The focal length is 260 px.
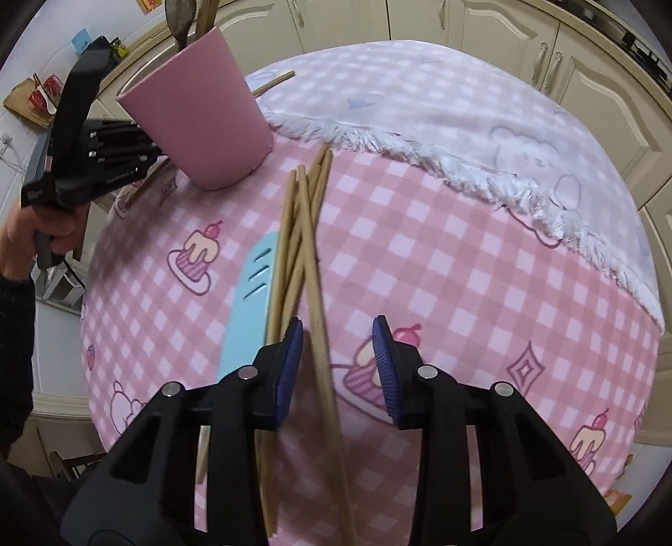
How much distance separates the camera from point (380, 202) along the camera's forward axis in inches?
5.99

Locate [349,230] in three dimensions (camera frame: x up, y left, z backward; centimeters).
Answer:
(1.6, -0.6, -14.9)

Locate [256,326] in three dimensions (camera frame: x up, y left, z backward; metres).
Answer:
(-0.035, 0.042, -0.126)

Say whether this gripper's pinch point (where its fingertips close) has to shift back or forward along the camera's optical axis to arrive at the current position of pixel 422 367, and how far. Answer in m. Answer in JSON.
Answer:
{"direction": "back", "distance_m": 0.051}

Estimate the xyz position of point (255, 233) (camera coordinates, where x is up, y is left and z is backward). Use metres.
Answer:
(0.016, 0.053, -0.160)

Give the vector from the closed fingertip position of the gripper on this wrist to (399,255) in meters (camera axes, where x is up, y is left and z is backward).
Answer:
(0.038, -0.032, -0.009)

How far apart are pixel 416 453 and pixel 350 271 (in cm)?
10.5

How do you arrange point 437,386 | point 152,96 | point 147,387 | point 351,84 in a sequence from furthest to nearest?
point 351,84, point 147,387, point 152,96, point 437,386

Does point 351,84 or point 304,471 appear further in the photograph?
point 351,84

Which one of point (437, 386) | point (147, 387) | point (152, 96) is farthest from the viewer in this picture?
point (147, 387)

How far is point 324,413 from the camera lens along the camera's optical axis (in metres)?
0.11

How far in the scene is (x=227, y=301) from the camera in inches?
5.79

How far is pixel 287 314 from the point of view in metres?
0.13

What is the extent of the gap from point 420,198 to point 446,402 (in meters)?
0.12

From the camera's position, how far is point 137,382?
0.14m

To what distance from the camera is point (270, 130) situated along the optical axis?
197mm

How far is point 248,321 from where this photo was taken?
129 mm

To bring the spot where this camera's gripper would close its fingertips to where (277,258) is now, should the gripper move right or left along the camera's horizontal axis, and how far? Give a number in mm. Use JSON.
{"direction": "left", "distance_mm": 34}

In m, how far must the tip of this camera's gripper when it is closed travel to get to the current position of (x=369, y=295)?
0.02

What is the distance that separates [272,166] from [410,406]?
0.17m

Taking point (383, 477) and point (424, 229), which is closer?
point (383, 477)

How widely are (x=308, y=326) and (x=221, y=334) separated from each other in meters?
0.06

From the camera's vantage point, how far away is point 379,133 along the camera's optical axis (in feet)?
0.55

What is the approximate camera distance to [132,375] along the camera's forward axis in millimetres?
139

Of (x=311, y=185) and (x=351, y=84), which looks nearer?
(x=311, y=185)

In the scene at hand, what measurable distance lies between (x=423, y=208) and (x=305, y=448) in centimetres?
15.1

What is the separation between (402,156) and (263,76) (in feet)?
0.71
